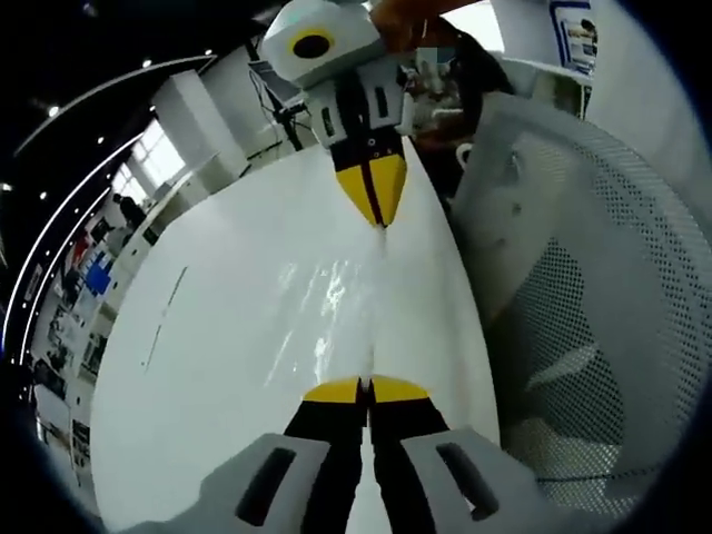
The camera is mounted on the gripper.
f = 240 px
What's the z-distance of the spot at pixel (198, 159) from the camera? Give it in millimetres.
Depth: 3414 millimetres.

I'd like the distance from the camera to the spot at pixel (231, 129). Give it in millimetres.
That's 3612 millimetres.

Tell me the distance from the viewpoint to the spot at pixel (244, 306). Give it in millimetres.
I'd say 309 millimetres.

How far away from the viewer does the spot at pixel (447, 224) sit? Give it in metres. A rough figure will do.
Roughly 0.28 metres from the viewpoint.

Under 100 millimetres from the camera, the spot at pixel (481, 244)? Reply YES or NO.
NO.

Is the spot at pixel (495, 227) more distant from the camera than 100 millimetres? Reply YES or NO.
YES.

